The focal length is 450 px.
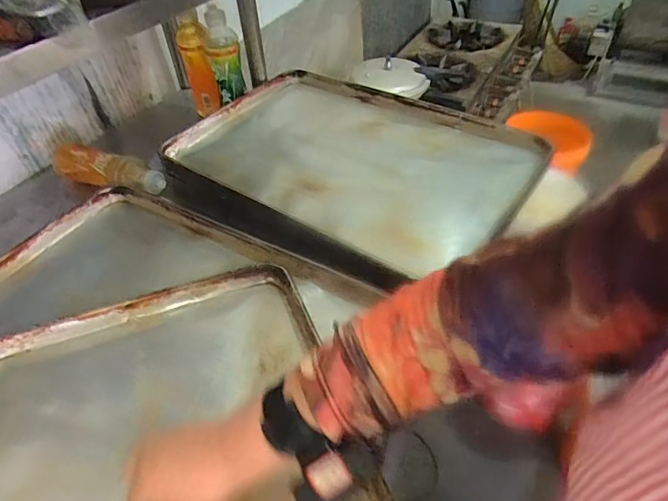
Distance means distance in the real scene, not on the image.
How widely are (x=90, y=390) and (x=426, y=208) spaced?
510mm

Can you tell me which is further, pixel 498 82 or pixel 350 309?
pixel 498 82

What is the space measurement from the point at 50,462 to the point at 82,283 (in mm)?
301

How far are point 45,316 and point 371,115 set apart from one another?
0.683m

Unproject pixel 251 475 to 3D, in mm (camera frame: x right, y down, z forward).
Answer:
(-63, 172, 345)

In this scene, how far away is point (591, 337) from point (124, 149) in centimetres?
106.8

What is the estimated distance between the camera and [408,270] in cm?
63.4

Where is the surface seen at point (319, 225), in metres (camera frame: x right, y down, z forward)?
(-0.021, -0.036, 0.661)

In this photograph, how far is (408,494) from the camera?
117.1 centimetres

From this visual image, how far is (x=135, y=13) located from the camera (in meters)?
0.946

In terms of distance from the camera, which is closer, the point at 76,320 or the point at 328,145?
the point at 76,320

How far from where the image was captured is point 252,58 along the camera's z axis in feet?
3.106

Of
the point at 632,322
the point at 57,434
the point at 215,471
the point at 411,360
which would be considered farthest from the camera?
the point at 57,434

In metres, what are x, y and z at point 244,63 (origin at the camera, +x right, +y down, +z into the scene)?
(-0.187, -0.391, 0.944)

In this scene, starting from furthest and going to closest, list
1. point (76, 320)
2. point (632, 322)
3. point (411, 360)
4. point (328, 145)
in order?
point (328, 145) > point (76, 320) > point (411, 360) > point (632, 322)

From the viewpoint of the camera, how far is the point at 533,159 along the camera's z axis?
0.771 metres

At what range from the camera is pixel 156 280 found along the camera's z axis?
0.712 metres

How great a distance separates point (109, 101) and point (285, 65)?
2.245 feet

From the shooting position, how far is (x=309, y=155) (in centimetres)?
85.4

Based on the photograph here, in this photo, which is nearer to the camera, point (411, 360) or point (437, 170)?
point (411, 360)

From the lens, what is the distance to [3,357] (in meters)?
0.550

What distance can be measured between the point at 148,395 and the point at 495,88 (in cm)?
219.1

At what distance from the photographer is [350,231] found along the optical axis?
25.56 inches
